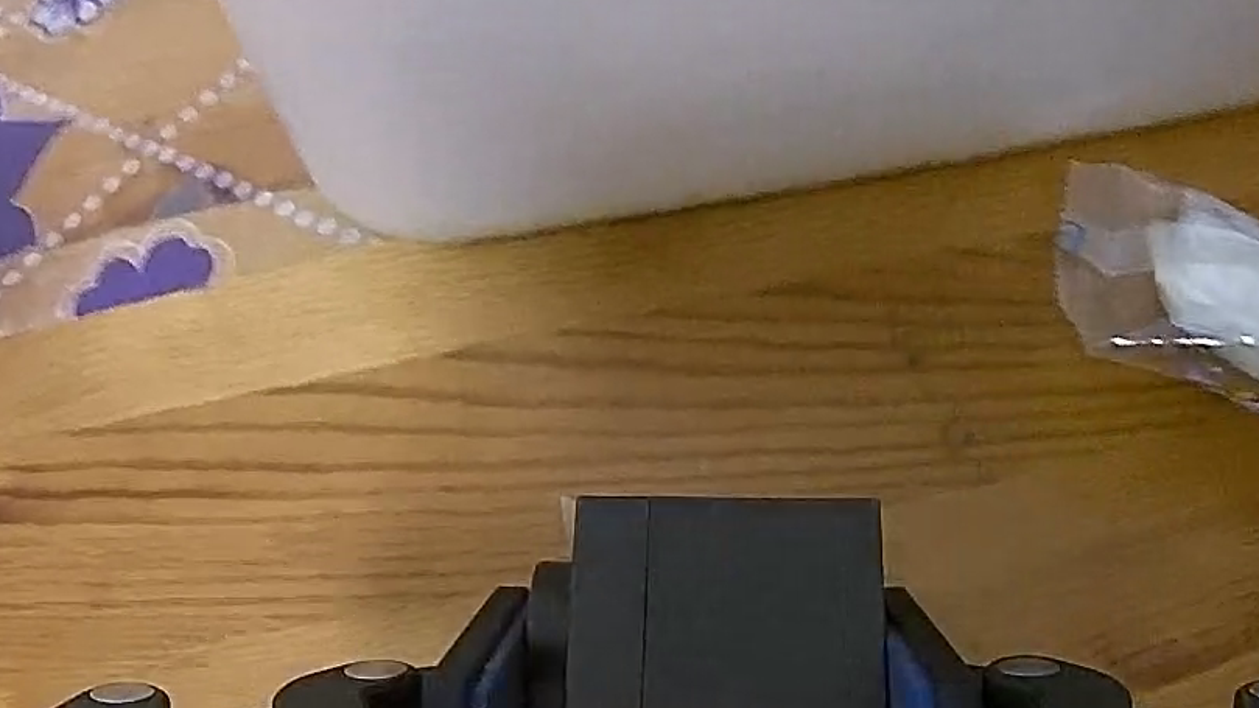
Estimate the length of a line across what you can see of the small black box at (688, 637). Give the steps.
True size ≈ 3.5 cm
Edges: (568, 637), (884, 637)
Size in the image = 884 − 568 = 316 px
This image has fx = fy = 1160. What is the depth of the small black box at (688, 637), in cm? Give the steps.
Depth = focal length × true size ÷ size in the image = 1160 × 3.5 ÷ 316 = 12.8 cm
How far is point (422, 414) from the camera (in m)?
0.225
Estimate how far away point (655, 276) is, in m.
0.241
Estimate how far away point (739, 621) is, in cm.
12.6
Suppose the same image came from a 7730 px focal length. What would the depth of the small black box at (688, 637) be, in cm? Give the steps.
Depth = focal length × true size ÷ size in the image = 7730 × 3.5 ÷ 316 = 85.6 cm
